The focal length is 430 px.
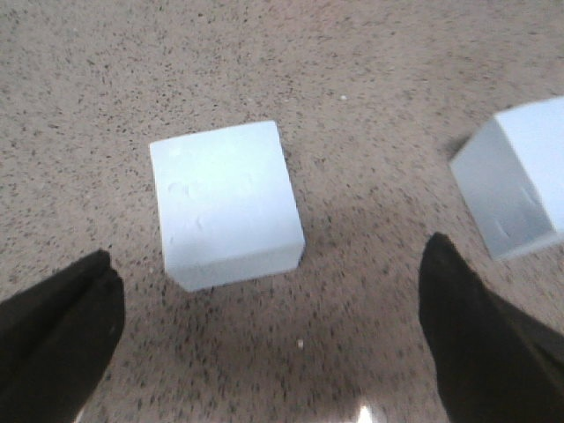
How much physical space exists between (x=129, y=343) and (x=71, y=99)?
0.152 metres

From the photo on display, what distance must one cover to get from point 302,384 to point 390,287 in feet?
0.222

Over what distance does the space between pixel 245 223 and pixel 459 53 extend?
0.205 metres

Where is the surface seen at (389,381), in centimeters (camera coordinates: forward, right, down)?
(21.6, 5.3, 9.4)

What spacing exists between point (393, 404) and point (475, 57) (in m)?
0.223

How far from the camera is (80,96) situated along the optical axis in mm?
269

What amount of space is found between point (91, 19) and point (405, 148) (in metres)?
0.224

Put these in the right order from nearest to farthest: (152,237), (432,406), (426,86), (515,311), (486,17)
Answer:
(515,311)
(432,406)
(152,237)
(426,86)
(486,17)

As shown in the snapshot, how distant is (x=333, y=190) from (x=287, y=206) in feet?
0.238

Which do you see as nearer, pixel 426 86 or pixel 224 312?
pixel 224 312

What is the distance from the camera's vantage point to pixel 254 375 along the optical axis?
0.215m

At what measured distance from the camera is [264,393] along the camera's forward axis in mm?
212

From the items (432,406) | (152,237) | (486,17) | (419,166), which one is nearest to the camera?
(432,406)

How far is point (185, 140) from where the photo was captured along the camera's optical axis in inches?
7.72

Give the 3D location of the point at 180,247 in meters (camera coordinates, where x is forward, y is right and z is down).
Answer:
(0.177, -0.042, 0.023)

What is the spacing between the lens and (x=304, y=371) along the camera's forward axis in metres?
0.216

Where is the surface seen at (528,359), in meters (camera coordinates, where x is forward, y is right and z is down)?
(0.069, 0.039, 0.027)

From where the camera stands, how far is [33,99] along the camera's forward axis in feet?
0.877

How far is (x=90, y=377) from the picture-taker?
82 millimetres

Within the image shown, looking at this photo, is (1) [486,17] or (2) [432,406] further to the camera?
(1) [486,17]

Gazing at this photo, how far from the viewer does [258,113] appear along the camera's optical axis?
0.270 metres

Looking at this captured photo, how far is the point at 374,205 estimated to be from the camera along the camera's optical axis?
25.0 cm

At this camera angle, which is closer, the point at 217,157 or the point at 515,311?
the point at 515,311
